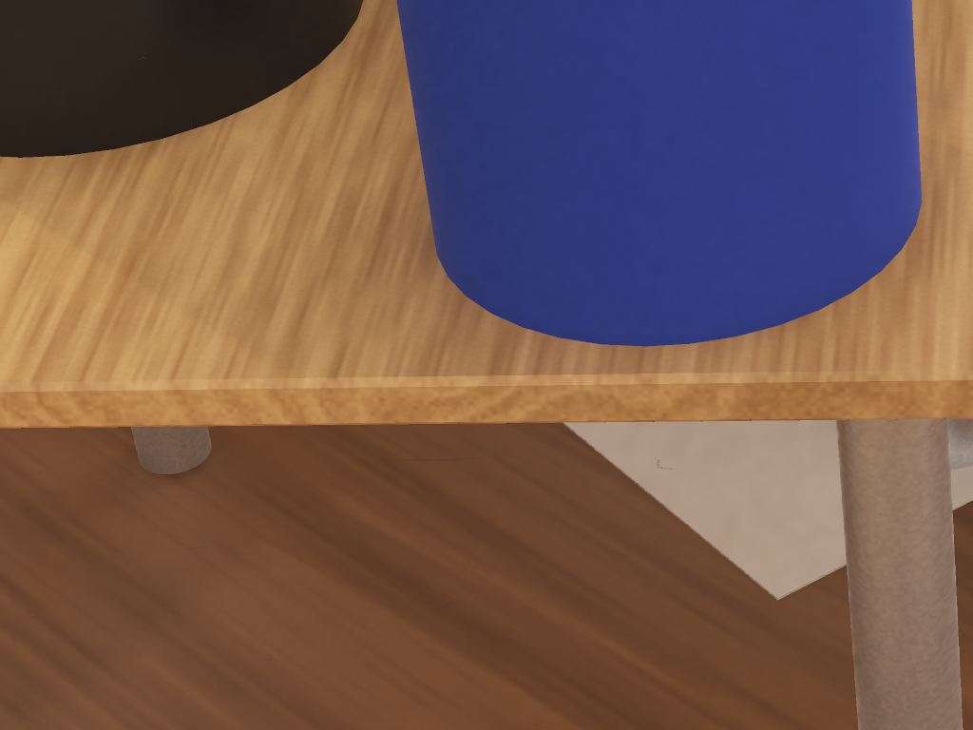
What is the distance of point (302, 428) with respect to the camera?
0.646 m

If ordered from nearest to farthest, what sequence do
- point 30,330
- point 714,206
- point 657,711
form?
point 714,206 → point 30,330 → point 657,711

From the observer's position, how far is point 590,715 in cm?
56.0

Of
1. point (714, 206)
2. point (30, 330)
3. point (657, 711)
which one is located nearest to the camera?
point (714, 206)

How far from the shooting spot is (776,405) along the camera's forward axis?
0.406 meters

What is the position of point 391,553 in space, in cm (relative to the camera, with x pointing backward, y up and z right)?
(-60.7, -3.8, -1.9)

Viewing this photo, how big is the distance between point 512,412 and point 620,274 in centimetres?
2.4

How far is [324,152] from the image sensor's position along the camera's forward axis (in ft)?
1.528

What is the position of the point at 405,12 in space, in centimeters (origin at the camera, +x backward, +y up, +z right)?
(-41.0, 4.7, -1.1)

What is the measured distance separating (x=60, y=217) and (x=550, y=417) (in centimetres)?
9.2

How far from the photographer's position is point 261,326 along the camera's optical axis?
0.428 metres

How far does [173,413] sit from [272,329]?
19 mm

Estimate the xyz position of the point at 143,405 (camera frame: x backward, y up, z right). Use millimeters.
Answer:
(-422, -6, -48)

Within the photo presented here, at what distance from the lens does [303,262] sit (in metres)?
0.441

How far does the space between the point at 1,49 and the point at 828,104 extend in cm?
13.7

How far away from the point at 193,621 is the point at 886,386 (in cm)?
23.0

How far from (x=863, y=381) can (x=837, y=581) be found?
0.186 m

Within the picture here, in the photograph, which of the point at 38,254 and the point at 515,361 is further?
the point at 38,254

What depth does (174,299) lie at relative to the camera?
43.7cm

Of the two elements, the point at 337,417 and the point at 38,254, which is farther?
the point at 38,254

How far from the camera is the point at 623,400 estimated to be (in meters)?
0.409

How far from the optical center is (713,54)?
1.269ft
